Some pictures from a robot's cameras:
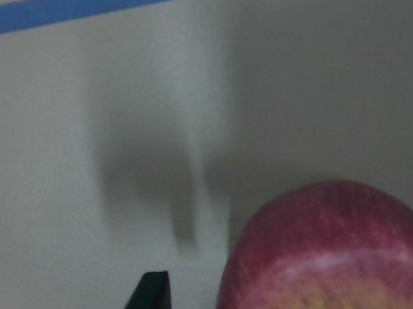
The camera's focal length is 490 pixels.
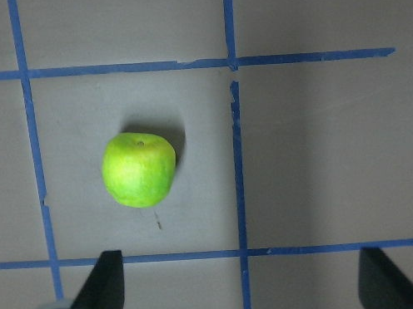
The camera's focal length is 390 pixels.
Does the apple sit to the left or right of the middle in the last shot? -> Left
